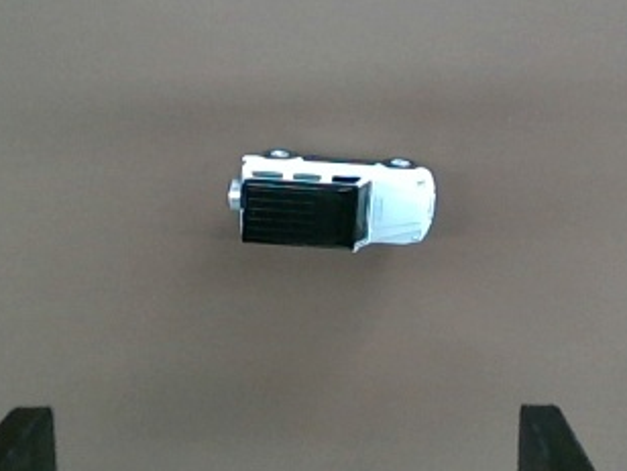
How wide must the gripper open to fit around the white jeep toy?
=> 5.4 cm
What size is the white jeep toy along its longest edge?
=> 12.9 cm
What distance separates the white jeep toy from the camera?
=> 48.4 cm
